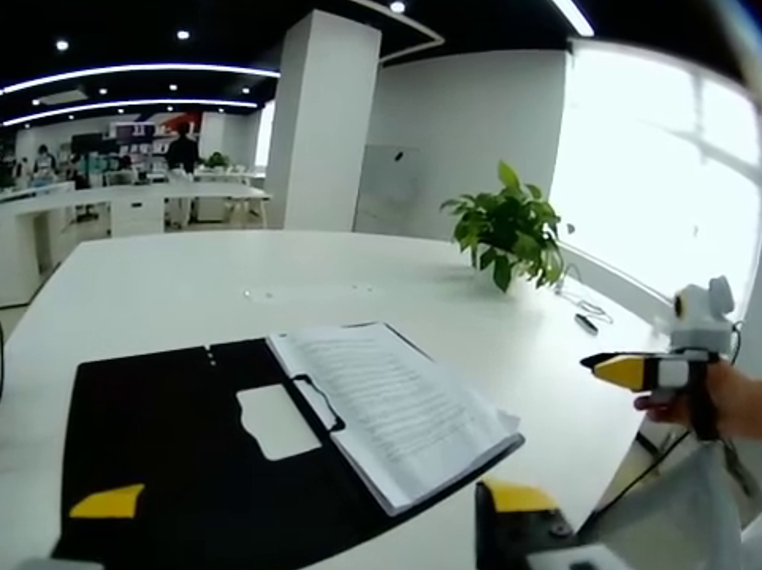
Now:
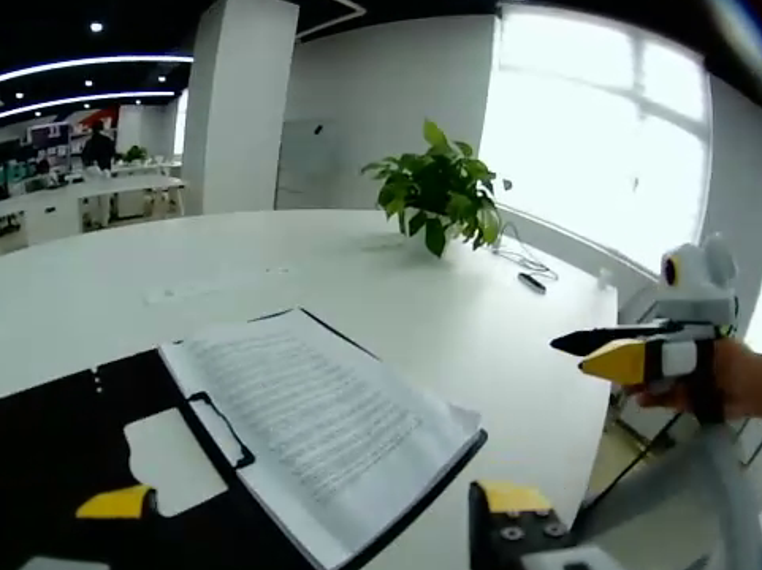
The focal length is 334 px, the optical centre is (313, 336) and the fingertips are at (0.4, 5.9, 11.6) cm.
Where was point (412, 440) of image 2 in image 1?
[465, 430]
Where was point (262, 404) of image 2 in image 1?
[352, 388]
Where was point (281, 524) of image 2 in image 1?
[362, 474]
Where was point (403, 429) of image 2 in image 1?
[459, 422]
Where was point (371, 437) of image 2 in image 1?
[434, 423]
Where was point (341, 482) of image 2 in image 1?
[409, 450]
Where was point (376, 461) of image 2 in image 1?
[436, 440]
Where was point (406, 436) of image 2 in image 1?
[461, 426]
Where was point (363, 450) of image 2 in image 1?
[427, 431]
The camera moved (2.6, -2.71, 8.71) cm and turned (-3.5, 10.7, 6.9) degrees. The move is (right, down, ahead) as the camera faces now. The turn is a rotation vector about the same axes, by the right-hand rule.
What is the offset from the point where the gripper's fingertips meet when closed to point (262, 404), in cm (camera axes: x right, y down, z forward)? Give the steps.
Same point in image 1: (352, 388)
Lens distortion: small
Without the rotation = (352, 388) rotated by (3.5, -10.7, -6.9) degrees = (294, 366)
Parallax in y = 366 - 404 = -38 px
Pixels from centre = 366 - 336 = 30 px
Depth = (focal length * move down - pixels from centre * move ahead) / parallax = (334 * (-2.71) - 30 * 8.71) / (-38) = (-905.14 - 261.3) / (-38) = -1166.44 / (-38) = 30.7 cm
Right of the camera ~ -4.9 cm
Down from the camera ~ 6.4 cm
From the fingertips = (right, down, depth) - fingertips = (-4.9, 6.4, 30.7) - (0.4, 5.9, 11.6) = (-5.3, 0.5, 19.1) cm
Between the fingers? no
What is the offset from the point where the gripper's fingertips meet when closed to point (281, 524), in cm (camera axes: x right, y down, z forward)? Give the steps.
Same point in image 1: (362, 474)
Lens distortion: too large to triangulate
Depth ~ 20.5 cm
Right of the camera ~ -2.3 cm
Down from the camera ~ 13.1 cm
From the fingertips = (right, down, depth) - fingertips = (-2.3, 13.1, 20.5) - (0.4, 5.9, 11.6) = (-2.7, 7.2, 8.9) cm
Between the fingers? no
